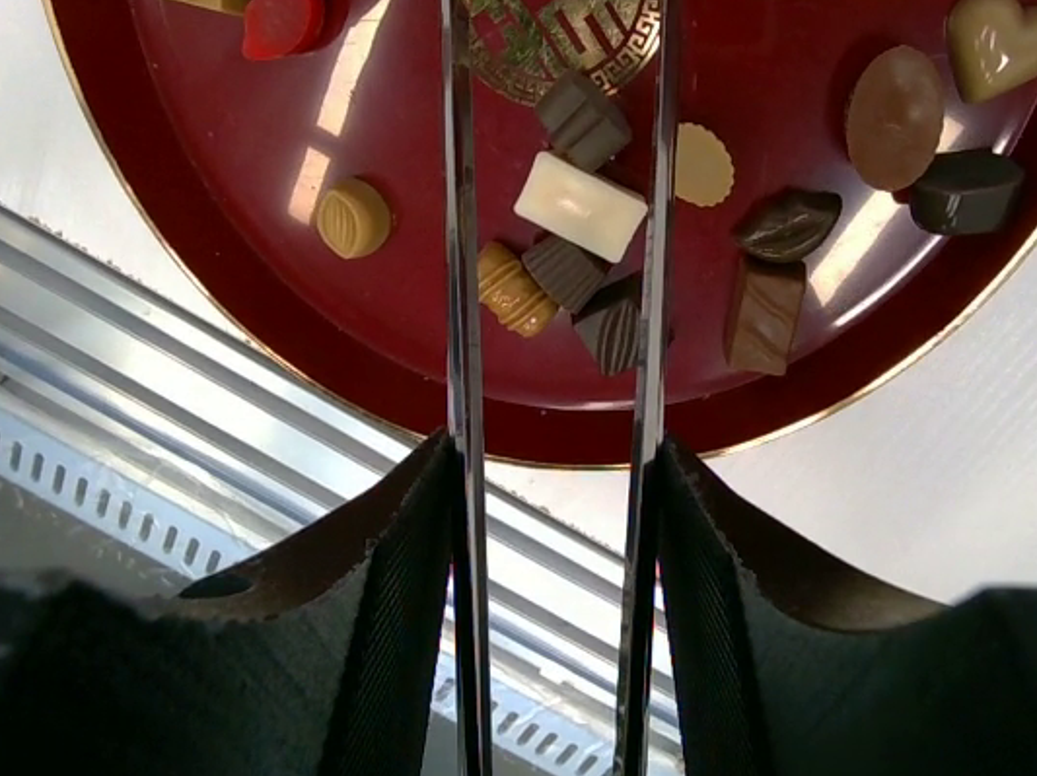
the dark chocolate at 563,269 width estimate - 24 millimetres
